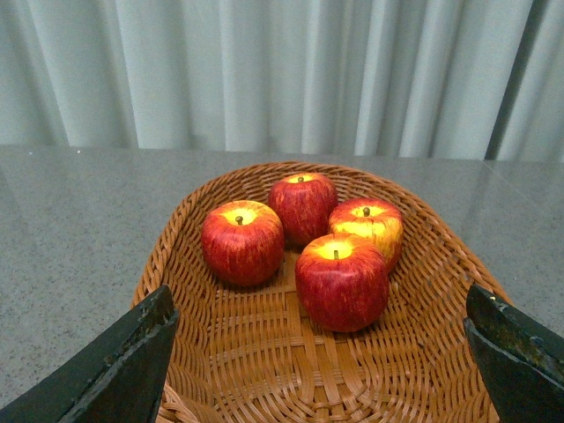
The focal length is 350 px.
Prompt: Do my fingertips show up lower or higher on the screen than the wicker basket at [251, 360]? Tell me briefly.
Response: The fingertips are higher in the picture.

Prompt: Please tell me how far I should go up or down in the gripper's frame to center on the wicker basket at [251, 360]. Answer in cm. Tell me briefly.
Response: Move 14 centimetres down.

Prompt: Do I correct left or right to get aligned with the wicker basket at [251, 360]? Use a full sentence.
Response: The side of the gripper that the wicker basket at [251, 360] is on is the left.

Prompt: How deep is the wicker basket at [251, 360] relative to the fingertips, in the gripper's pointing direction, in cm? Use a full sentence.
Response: The approach-axis offset between the TCP and the wicker basket at [251, 360] is 9 centimetres.

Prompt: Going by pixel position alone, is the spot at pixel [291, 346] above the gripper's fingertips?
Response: No.

